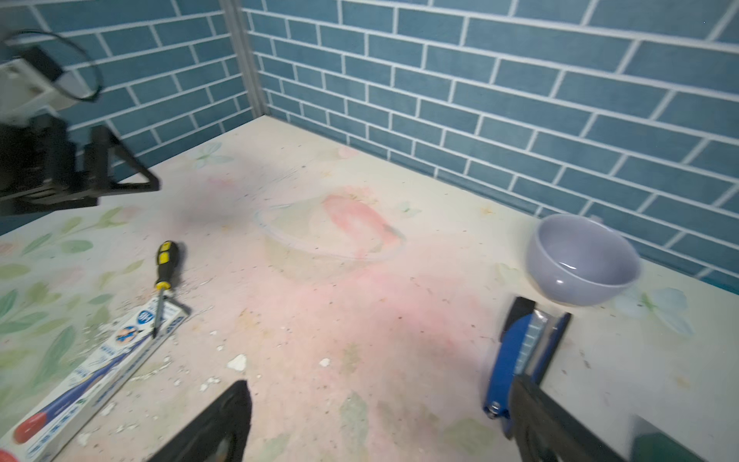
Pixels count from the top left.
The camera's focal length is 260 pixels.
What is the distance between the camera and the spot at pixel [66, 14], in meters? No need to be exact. Maybe 0.43 meters.
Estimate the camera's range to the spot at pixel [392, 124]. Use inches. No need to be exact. The camera is 23 inches from the spot at pixel [392, 124].
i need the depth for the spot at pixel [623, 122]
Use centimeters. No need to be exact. Maybe 36 centimeters.
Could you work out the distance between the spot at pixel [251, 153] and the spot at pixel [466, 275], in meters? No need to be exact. ~0.53 meters
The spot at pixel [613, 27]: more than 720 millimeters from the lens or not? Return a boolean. false
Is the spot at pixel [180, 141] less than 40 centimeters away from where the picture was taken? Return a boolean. false
